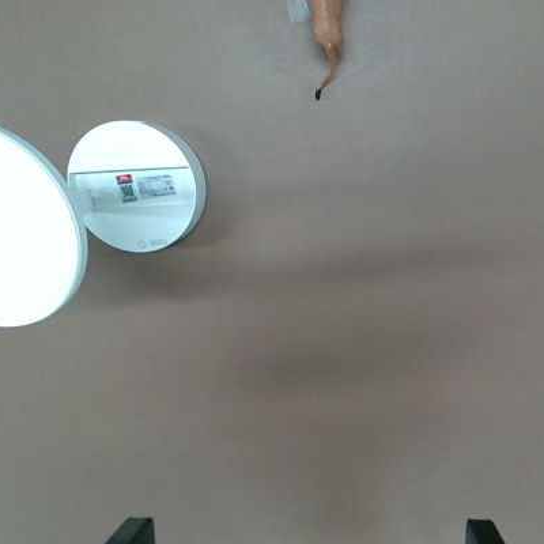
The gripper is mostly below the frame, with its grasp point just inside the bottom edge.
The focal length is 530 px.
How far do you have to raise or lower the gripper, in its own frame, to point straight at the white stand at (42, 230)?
Up: 4.2 in
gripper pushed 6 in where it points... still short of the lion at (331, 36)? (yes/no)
Yes
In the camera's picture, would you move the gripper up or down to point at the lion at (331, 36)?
Up
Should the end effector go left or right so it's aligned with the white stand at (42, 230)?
Left
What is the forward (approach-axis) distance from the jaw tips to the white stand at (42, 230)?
5.4 in
